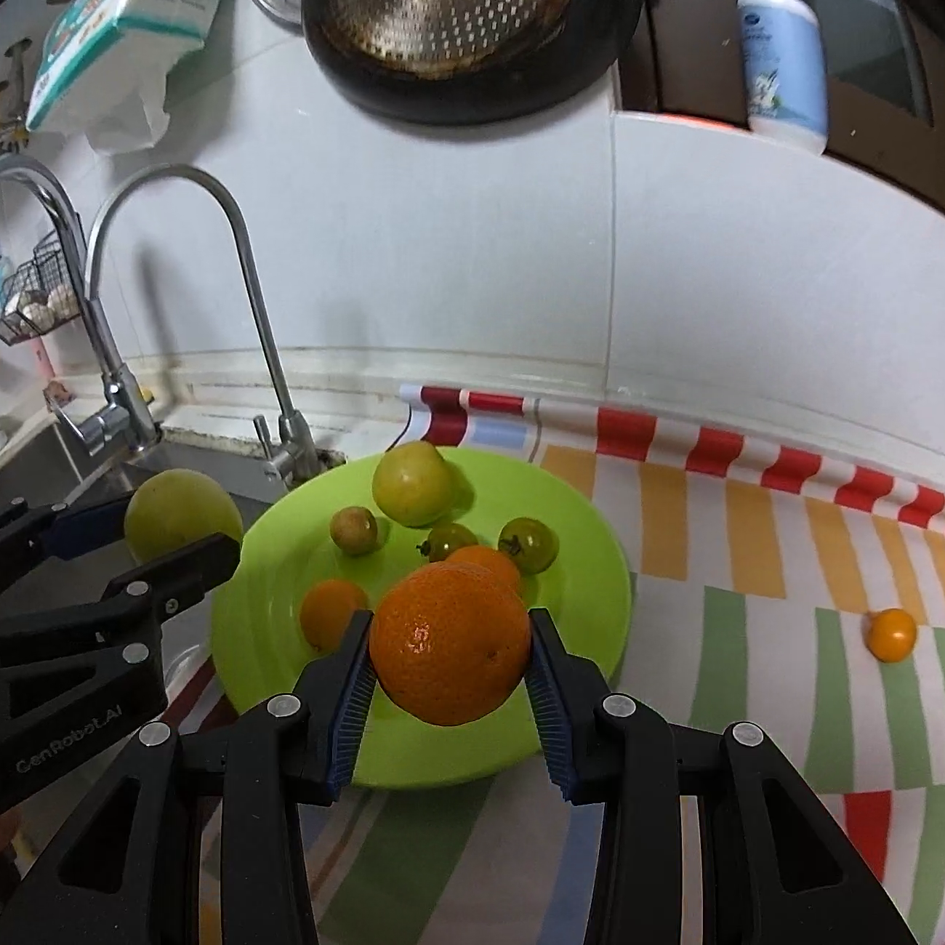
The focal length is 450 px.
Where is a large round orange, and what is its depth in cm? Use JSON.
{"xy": [449, 644], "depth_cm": 8.9}
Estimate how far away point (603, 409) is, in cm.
29.5
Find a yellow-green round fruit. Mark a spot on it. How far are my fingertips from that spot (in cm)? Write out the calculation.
Where the fingertips would meet: pixel (453, 624), depth ~ 12.9 cm
Yellow-green round fruit: pixel (413, 484), depth ~ 24.5 cm
Ahead = object depth - fingertip depth = 24.5 - 12.9 = 11.6 cm
Right of the fingertips ~ -2.1 cm
Down from the fingertips ~ -4.5 cm
Total distance = sqrt(ahead**2 + right**2 + down**2) = sqrt(11.6**2 + (-2.1)**2 + (-4.5)**2) = 12.6 cm
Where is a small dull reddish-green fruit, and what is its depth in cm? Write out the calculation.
Pixel: (355, 531)
Opposite edges: (350, 506), (358, 554)
Size in the image = sqrt((358 - 350)**2 + (554 - 506)**2) = 49 px
Actual size ~ 2.7 cm
Depth = focal length * actual size / size in the image = 450 * 2.7 / 49 = 24.8 cm
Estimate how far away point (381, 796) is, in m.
0.153
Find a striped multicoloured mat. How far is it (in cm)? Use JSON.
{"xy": [771, 582], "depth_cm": 21.3}
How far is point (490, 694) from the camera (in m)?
0.091
